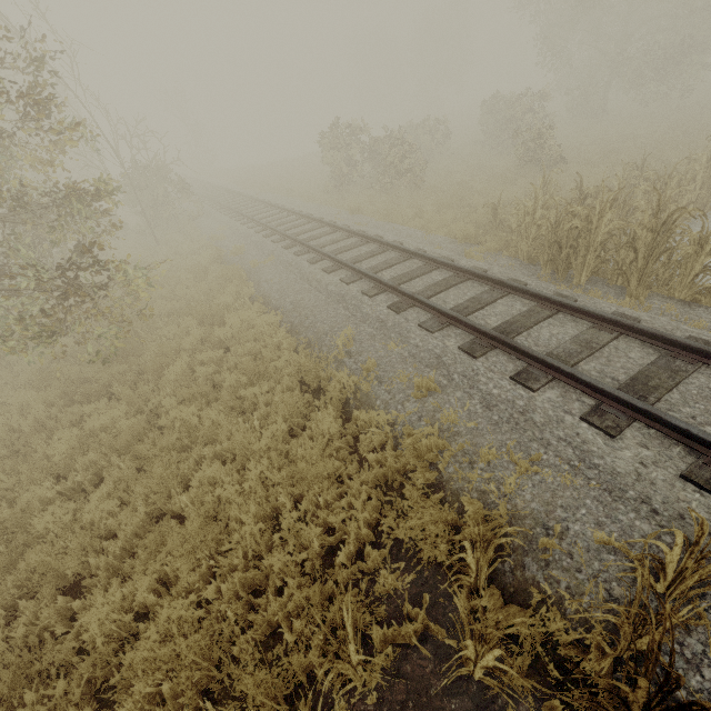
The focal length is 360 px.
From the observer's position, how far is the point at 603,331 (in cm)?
555

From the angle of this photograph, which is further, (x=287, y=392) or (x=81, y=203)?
(x=81, y=203)

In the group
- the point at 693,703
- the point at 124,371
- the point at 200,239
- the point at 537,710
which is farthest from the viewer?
the point at 200,239

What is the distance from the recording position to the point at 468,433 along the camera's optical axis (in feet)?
15.3

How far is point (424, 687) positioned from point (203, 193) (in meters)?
28.5

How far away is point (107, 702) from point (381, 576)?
2919 mm

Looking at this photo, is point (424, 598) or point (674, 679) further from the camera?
point (424, 598)

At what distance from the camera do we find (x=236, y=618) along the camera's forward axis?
3.80 metres

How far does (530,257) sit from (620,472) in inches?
232

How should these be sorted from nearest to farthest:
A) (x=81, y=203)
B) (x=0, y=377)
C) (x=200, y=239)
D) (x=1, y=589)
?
(x=1, y=589) → (x=81, y=203) → (x=0, y=377) → (x=200, y=239)

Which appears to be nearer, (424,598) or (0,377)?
(424,598)

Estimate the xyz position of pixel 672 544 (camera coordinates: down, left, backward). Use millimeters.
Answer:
(1740, -2914, -3266)

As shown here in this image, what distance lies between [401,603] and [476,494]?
4.58ft

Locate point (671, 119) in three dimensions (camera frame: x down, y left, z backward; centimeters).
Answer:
(-1291, -1728, -1944)

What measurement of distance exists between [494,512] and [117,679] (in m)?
3.92

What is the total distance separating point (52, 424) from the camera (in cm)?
669

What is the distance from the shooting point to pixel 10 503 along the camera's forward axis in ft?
18.0

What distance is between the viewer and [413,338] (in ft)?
21.1

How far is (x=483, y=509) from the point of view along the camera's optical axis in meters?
3.97

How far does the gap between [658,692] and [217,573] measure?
12.7 feet

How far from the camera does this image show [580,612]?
10.3 ft

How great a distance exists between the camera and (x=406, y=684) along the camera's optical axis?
3230mm
